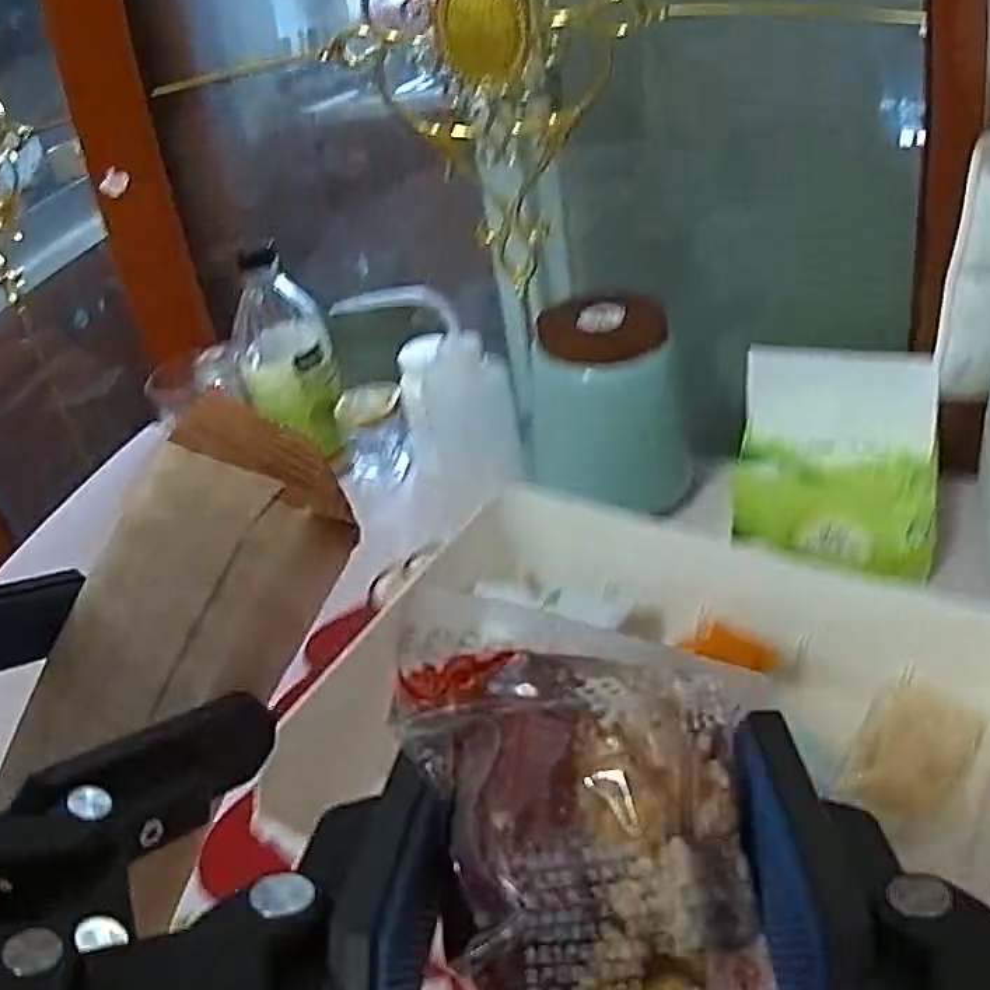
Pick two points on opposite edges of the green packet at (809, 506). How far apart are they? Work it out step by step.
Physical span: about 12.6 cm
Edge pixels: (732, 501), (936, 515)
Span in pixels = sqrt((936 - 732)^2 + (515 - 501)^2) = 204 px
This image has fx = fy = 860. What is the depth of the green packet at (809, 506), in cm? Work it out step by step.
Depth = focal length * physical span / span in pixels = 860 * 12.6 / 204 = 53.1 cm
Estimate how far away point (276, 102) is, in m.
0.571
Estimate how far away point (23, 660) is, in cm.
15.2
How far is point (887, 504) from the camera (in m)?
0.495
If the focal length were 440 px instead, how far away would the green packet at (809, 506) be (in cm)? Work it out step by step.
Depth = focal length * physical span / span in pixels = 440 * 12.6 / 204 = 27.2 cm
